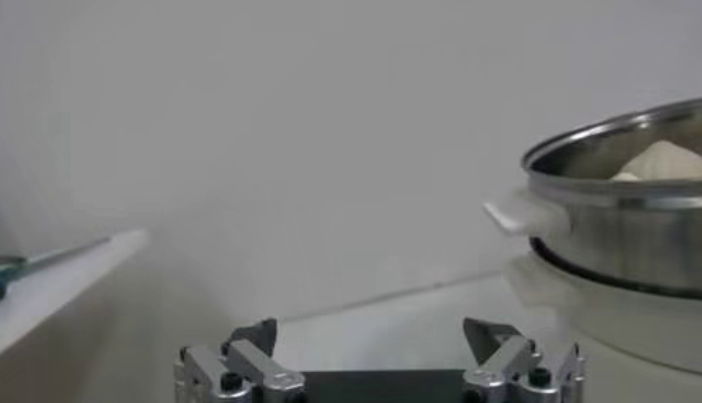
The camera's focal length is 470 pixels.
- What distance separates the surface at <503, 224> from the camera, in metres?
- I'd estimate 0.354 metres.
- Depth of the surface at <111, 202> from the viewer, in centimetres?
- Looks like 70.0 centimetres.
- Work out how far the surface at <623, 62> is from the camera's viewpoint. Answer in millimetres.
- The camera is 648 millimetres from the surface at <623, 62>.
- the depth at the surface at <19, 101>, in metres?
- 0.669 metres or so.
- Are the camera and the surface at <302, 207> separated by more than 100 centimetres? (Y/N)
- N
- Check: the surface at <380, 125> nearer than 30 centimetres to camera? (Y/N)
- N
